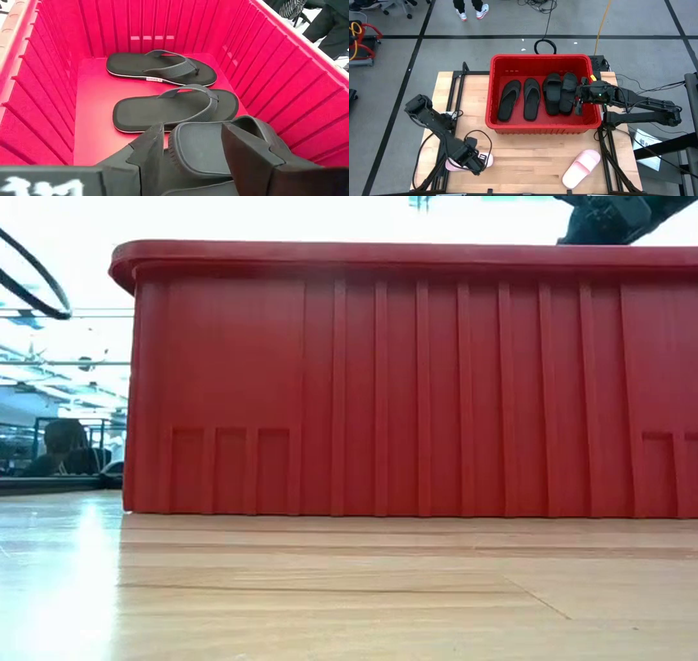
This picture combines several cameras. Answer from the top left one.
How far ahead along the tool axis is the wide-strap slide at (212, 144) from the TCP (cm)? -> about 12.0 cm
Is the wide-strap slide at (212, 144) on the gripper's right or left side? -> right
